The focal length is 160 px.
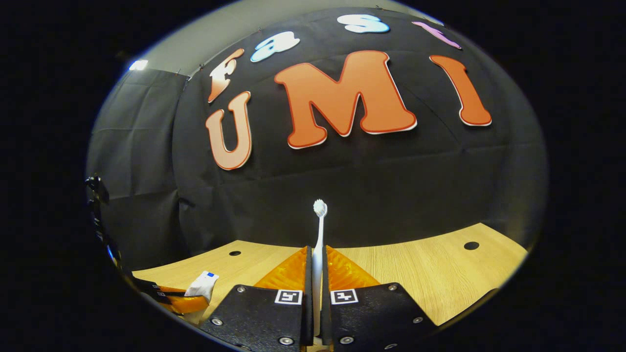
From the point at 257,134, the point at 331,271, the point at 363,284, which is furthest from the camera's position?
the point at 257,134

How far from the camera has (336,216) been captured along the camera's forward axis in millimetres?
453

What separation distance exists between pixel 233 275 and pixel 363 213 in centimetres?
45.2

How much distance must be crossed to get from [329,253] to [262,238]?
55.2 centimetres

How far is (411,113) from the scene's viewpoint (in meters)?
0.30

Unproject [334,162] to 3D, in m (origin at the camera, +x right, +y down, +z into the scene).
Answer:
(0.052, -0.056, 0.412)

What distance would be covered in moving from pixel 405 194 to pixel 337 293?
1.254 feet

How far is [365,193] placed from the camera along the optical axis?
40.6 centimetres

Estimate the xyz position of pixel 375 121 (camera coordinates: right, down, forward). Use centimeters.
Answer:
(15.1, -16.9, 34.2)

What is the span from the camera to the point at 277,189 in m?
0.50

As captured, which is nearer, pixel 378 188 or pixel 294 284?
pixel 294 284

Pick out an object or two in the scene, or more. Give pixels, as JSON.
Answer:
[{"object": "toothbrush", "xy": [318, 244]}]

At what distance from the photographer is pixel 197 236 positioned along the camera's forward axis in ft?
1.85

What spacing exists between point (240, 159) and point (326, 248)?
0.50m

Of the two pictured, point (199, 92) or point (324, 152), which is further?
point (199, 92)

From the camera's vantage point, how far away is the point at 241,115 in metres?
0.47

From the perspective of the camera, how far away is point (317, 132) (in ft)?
1.32

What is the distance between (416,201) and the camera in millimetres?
358
